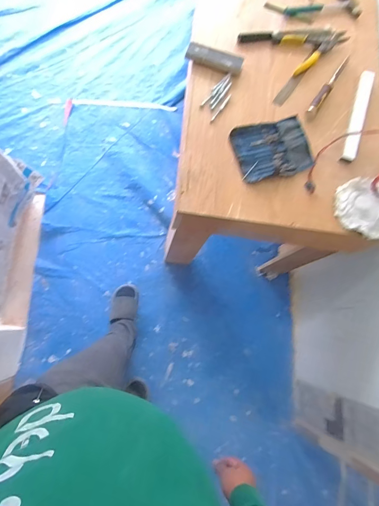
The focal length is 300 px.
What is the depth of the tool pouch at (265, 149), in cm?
86.7
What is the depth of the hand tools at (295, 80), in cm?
94.0
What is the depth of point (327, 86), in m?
0.911
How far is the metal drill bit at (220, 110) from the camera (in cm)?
90.0
